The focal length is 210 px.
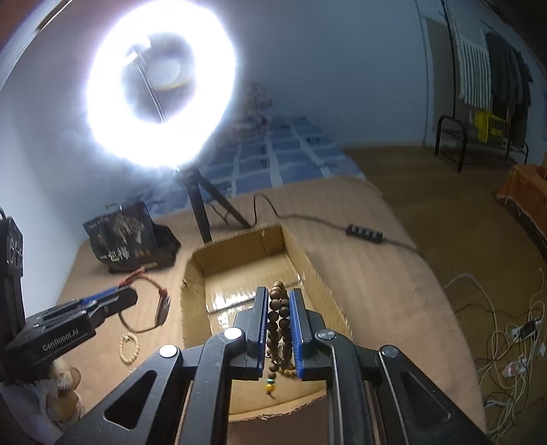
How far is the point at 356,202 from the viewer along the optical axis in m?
0.455

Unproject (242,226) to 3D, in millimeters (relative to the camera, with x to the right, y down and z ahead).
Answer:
(-73, -26, 463)

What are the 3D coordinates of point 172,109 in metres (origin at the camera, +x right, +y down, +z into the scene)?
(-0.150, -0.189, 0.238)

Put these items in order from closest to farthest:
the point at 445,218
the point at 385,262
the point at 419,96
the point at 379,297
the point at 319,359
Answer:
the point at 319,359 < the point at 379,297 < the point at 385,262 < the point at 445,218 < the point at 419,96

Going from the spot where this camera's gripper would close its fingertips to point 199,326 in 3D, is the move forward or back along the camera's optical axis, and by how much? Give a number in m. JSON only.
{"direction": "forward", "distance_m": 0.131}

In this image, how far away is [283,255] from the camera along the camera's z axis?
0.366 m

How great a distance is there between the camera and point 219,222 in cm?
49.2

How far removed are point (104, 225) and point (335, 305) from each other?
0.481 metres

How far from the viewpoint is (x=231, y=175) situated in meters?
0.722

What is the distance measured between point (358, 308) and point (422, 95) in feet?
6.519

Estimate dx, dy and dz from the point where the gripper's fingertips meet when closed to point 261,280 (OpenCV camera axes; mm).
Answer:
(-24, 31, 206)

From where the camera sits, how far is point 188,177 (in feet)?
1.077

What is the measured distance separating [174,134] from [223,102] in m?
0.093

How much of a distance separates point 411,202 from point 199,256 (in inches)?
42.59

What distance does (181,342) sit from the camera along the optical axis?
0.899 feet

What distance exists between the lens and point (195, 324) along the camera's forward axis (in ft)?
0.834

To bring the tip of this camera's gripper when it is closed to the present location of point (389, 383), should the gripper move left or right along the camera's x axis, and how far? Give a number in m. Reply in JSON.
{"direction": "right", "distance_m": 0.034}

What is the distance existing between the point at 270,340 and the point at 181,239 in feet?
1.407

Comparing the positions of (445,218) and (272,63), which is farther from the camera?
(272,63)

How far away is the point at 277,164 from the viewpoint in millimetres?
712

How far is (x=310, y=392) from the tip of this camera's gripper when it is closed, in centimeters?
16.1

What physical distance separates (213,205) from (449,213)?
1.136 metres

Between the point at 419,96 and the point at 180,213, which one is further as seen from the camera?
the point at 419,96

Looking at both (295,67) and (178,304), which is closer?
(178,304)

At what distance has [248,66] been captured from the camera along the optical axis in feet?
3.583

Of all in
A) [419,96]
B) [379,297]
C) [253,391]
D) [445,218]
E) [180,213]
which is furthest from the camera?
[419,96]

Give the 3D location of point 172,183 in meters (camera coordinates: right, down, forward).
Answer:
(-0.427, -0.227, 0.782)
